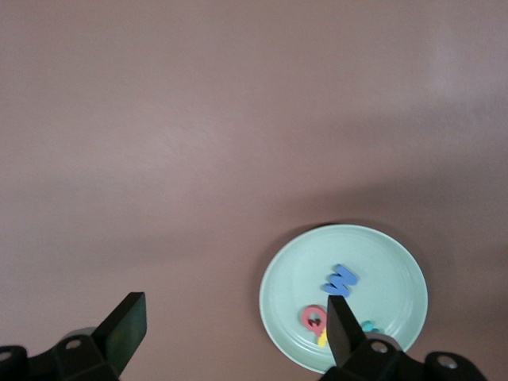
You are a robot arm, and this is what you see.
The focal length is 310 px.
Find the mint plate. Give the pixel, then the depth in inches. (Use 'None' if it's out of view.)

(x=397, y=265), 15 inches

